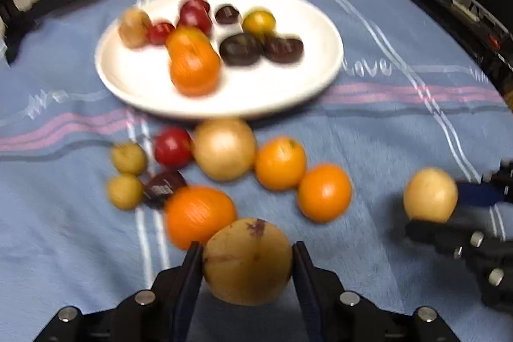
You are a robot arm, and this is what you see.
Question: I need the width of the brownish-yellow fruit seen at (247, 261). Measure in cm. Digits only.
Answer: 3.8

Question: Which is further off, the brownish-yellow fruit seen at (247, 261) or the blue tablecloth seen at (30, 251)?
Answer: blue tablecloth

